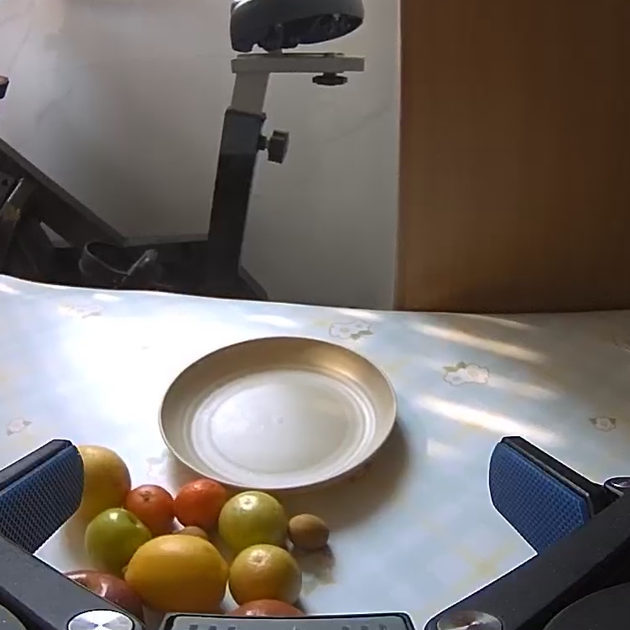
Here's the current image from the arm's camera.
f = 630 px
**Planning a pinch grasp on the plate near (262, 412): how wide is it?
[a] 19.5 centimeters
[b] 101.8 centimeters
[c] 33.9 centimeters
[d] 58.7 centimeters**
a

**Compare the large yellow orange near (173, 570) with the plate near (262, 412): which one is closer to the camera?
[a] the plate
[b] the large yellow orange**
b

